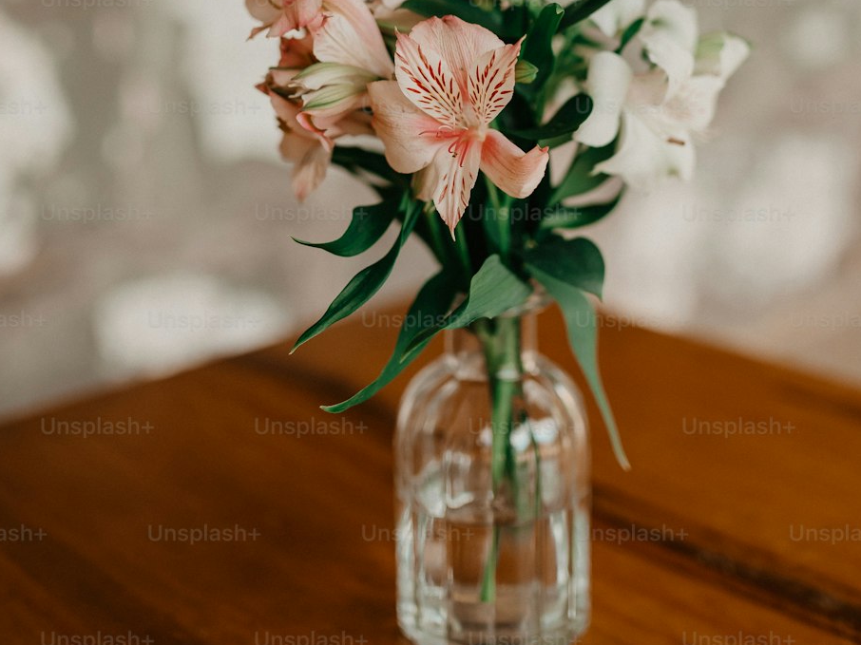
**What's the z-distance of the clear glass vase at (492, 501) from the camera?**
62.1 centimeters

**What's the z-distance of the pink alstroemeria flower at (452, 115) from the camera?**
55.4 centimeters

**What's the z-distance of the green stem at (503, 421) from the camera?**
61.7 centimeters

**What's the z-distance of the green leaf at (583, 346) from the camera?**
60.3 centimeters

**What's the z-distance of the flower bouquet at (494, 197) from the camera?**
59.5 centimeters

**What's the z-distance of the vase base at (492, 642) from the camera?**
61.5 centimeters

